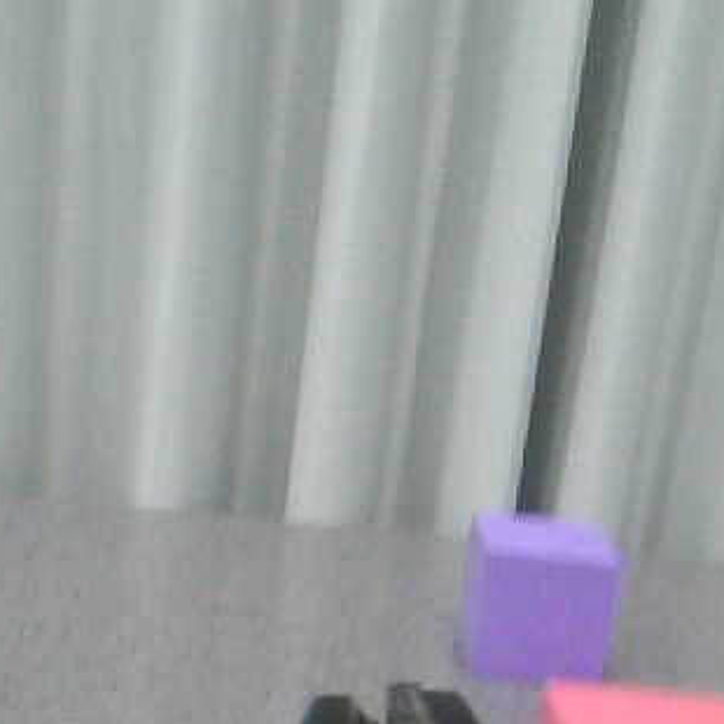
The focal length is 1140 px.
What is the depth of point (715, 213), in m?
0.735
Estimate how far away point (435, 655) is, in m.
0.535
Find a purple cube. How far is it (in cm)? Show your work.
Location: (543, 573)
Opposite edges: (531, 680), (549, 519)
Size in the image = √((549 - 531)² + (680 - 519)²) = 162 px
True size ≈ 7.8 cm
Depth = focal length × true size / size in the image = 1140 × 7.8 / 162 = 54.9 cm
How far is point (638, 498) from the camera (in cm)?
77.4
